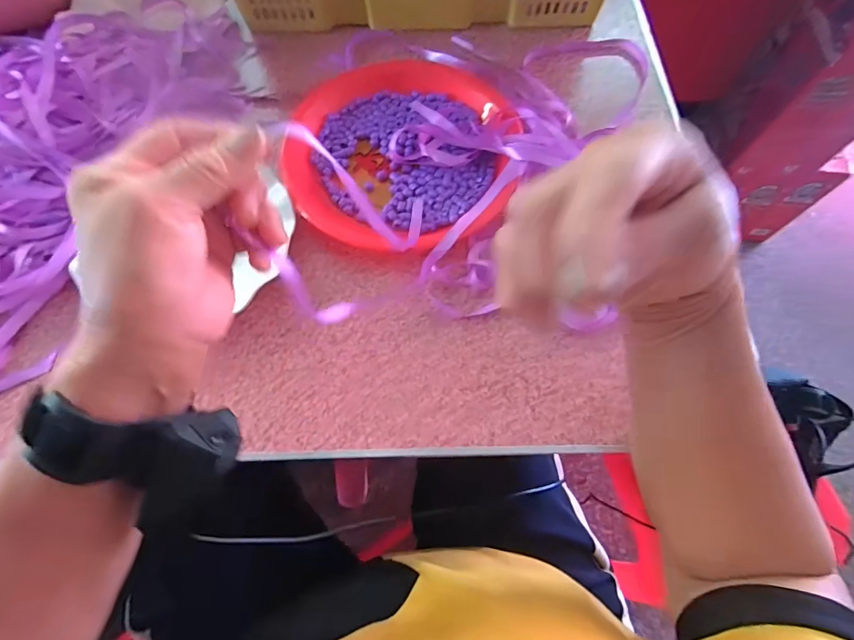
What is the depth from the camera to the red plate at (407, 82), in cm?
41.2
